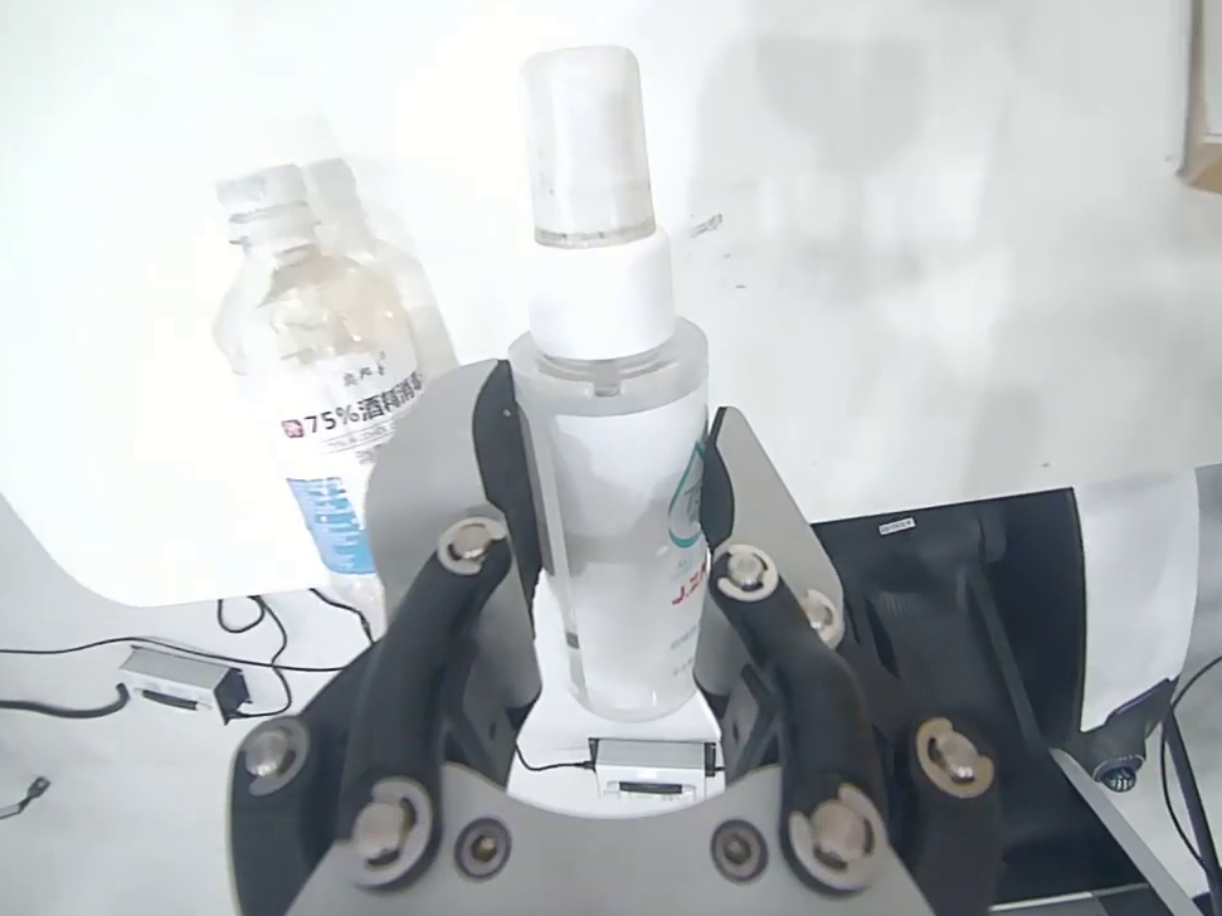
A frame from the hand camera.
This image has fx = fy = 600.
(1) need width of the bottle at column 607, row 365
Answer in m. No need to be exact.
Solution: 0.03 metres.
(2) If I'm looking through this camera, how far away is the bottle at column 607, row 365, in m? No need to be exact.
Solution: 0.10 metres.
